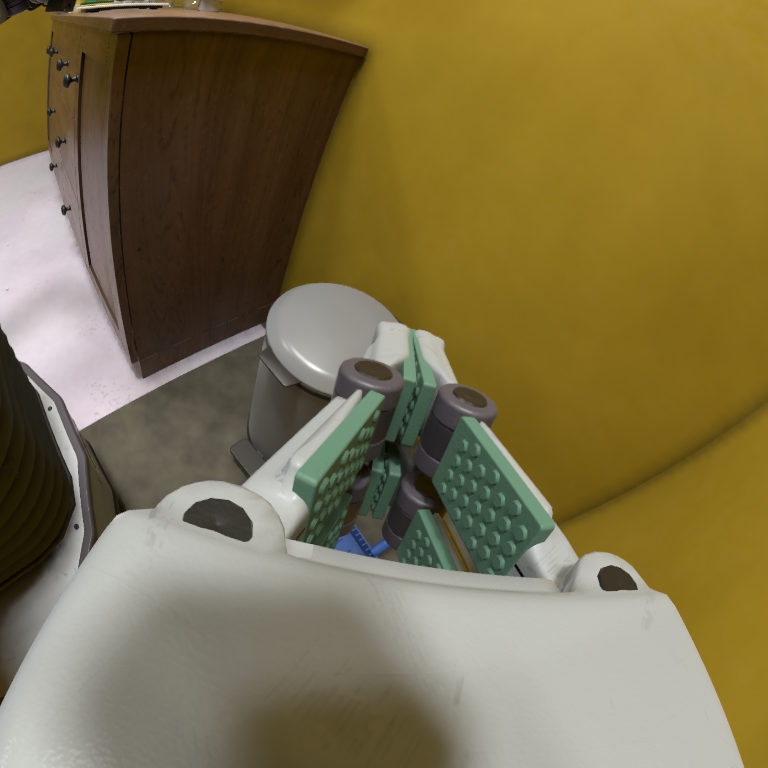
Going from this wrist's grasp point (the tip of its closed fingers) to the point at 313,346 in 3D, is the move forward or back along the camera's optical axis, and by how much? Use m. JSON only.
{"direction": "forward", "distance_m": 0.402}

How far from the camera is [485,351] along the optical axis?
0.645 metres

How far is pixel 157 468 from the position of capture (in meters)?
0.672

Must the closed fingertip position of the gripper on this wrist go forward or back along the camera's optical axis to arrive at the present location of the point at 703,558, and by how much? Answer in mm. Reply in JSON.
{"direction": "forward", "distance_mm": 150}

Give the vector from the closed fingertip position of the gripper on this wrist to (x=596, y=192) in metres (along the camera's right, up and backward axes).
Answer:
(0.290, 0.272, -0.274)

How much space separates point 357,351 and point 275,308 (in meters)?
0.152

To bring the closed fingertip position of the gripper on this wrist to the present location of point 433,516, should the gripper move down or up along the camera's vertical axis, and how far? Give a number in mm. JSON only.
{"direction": "down", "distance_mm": 27}

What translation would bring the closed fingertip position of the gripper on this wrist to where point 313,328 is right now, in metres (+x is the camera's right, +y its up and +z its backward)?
(-0.109, 0.092, -0.415)

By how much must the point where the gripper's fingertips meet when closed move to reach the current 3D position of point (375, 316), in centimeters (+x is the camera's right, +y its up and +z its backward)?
(-1.7, 12.1, -48.4)

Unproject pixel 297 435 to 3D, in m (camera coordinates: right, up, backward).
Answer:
(-0.016, -0.009, -0.065)

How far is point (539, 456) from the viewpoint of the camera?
663 mm

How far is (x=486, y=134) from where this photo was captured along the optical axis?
0.458 meters

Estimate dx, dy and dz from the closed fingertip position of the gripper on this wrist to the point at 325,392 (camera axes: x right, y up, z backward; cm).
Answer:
(-8.6, -0.4, -39.2)

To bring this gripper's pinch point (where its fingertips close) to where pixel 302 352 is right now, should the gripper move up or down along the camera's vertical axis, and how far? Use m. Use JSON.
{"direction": "up", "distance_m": 0.054}

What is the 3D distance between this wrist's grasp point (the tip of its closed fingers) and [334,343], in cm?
42.5

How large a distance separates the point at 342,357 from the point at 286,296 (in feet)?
0.499

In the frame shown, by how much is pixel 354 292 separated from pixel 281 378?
0.226 metres

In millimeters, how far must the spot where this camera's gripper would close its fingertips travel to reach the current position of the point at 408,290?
597

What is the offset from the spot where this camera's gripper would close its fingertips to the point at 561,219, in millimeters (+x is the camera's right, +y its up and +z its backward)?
(254, 246, -326)

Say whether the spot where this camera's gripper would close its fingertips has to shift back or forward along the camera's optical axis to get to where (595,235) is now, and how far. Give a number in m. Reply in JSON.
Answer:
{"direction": "forward", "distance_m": 0.304}
